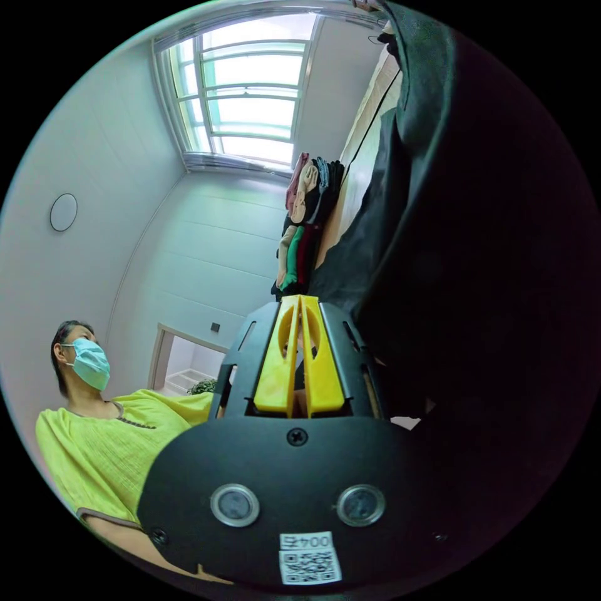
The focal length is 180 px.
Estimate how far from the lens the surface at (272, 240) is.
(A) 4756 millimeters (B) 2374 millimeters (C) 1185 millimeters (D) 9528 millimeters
(B)
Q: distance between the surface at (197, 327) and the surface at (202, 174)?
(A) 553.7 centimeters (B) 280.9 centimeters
(B)
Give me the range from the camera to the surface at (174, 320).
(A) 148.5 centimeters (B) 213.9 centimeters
(B)
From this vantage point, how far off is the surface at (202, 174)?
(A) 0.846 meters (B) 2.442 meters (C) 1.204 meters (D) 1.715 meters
(B)
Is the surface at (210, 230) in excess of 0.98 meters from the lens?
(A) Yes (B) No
(A)
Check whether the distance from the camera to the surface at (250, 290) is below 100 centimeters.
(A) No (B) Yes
(A)
